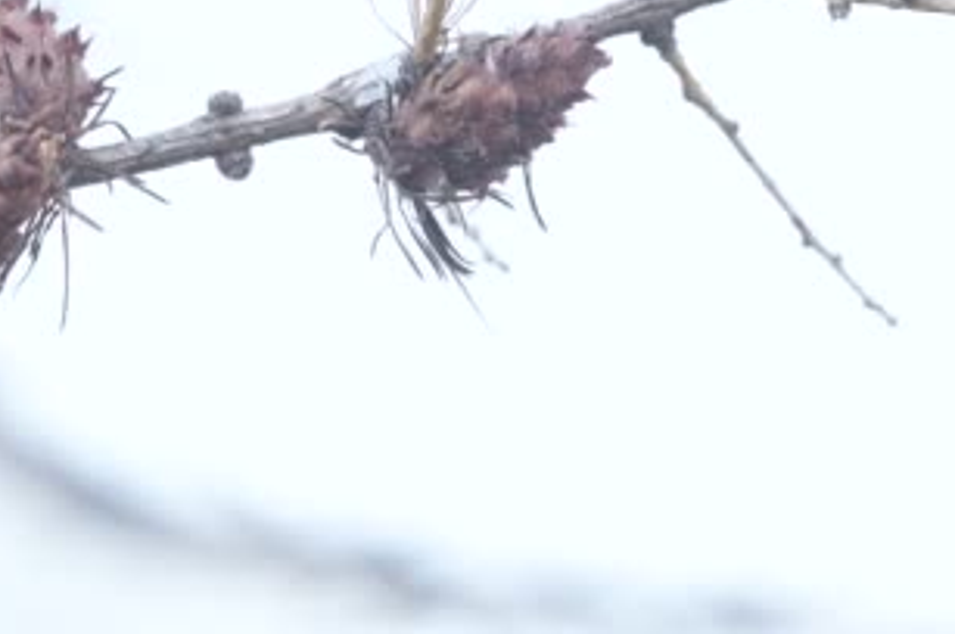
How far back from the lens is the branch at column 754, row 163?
around 0.343 m
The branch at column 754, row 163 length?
around 0.039 m
